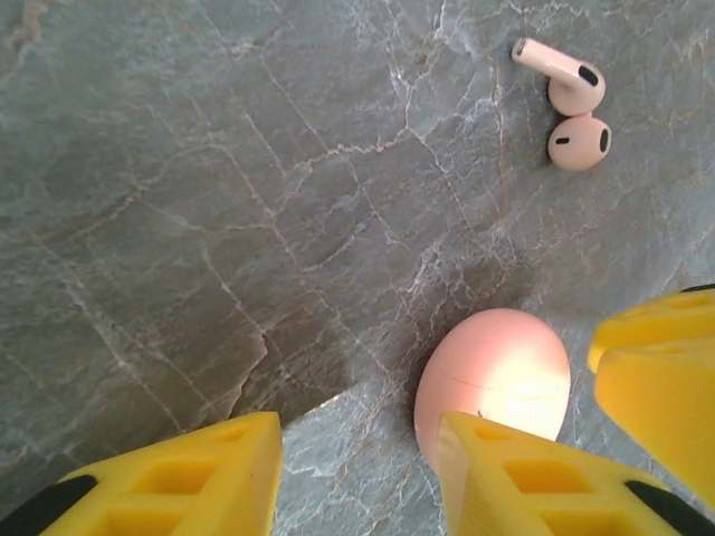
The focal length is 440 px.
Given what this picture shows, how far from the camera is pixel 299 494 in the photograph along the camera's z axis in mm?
100

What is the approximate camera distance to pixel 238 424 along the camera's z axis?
8.0 cm

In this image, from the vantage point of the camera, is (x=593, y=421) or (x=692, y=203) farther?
(x=692, y=203)

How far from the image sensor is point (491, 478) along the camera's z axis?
0.063 meters

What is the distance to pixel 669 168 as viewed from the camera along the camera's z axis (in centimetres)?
18.3

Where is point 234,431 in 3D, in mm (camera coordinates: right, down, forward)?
(-21, 29, 79)

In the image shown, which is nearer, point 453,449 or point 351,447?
point 453,449

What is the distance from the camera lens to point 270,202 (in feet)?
0.283

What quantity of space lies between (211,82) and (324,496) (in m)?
0.093

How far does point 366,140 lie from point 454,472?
69mm

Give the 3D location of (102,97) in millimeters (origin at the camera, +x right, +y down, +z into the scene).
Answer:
(-39, -27, 68)

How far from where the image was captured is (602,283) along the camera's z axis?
0.164m

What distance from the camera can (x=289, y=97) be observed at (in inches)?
3.36

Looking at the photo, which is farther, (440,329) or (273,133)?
(440,329)

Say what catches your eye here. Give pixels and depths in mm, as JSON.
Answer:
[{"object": "case", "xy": [492, 374], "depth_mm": 102}]

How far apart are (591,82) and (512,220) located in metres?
0.042

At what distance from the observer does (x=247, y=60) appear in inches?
3.14

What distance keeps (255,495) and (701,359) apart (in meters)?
0.093
